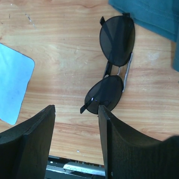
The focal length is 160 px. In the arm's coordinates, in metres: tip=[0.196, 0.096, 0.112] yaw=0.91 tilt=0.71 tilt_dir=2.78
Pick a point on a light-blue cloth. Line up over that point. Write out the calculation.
Light-blue cloth: pixel (4, 82)
Where the gripper would land: (90, 94)
Offset right in the picture ≈ -0.161 m
Offset up in the picture ≈ 0.005 m
Picture right, in the arm's axes = (cos(yaw), sin(yaw)) = (cos(0.91), sin(0.91)) = (0.614, 0.790)
Picture up, in the arm's axes = (-sin(yaw), cos(yaw)) = (-0.790, 0.614)
Move = offset right · picture right + offset up · picture up = -0.161 · (0.614, 0.790) + 0.005 · (-0.790, 0.614) = (-0.103, -0.124) m
Target = tip + move = (0.196, 0.096) + (-0.103, -0.124) = (0.093, -0.028) m
Length of the move = √((-0.103)² + (-0.124)²) = 0.161 m
Lined up before moving (within 0.02 m)? 0.161 ≥ 0.02, so no
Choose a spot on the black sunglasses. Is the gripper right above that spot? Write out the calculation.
Black sunglasses: pixel (116, 46)
Where the gripper would land: (90, 94)
Offset right in the picture ≈ 0.031 m
Offset up in the picture ≈ 0.061 m
Picture right, in the arm's axes = (cos(yaw), sin(yaw)) = (cos(0.91), sin(0.91)) = (0.614, 0.790)
Picture up, in the arm's axes = (-sin(yaw), cos(yaw)) = (-0.790, 0.614)
Move = offset right · picture right + offset up · picture up = 0.031 · (0.614, 0.790) + 0.061 · (-0.790, 0.614) = (-0.029, 0.062) m
Target = tip + move = (0.196, 0.096) + (-0.029, 0.062) = (0.167, 0.158) m
Length of the move = √((-0.029)² + 0.062²) = 0.068 m
Lined up (within 0.02 m)? 0.068 ≥ 0.02, so no
